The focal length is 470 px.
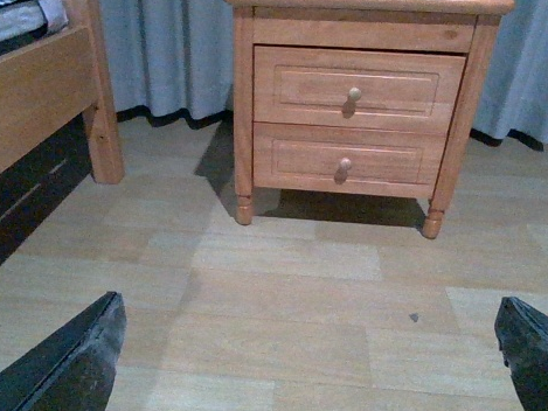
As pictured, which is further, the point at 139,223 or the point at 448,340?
the point at 139,223

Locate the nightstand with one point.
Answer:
(361, 1)

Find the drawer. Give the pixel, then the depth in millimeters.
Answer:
[396,85], 826 millimeters

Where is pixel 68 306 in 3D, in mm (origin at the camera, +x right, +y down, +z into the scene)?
(-355, 174, 793)

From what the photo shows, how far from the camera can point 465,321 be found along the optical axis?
79.0 centimetres

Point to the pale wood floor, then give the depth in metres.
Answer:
(291, 278), 0.882 metres

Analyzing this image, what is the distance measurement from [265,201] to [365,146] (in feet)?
1.063

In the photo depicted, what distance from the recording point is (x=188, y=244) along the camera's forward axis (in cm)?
96.5

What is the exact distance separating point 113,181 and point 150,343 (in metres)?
0.546

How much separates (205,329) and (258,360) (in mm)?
109

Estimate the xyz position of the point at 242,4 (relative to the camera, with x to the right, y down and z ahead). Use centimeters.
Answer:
(-5.2, -33.3, 77.4)

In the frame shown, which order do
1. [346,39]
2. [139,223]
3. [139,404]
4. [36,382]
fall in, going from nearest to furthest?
[36,382], [139,404], [346,39], [139,223]

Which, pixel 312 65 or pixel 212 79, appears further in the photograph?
pixel 212 79

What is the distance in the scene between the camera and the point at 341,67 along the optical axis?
81.7 cm

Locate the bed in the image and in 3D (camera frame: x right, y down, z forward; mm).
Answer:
(0, 125), at (-415, -121, 698)

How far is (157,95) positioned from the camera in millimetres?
1221

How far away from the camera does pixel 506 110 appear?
128.7 cm

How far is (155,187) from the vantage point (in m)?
1.176

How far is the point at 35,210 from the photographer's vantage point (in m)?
1.063

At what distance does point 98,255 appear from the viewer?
92.4cm

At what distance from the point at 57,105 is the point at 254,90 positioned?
36.0cm
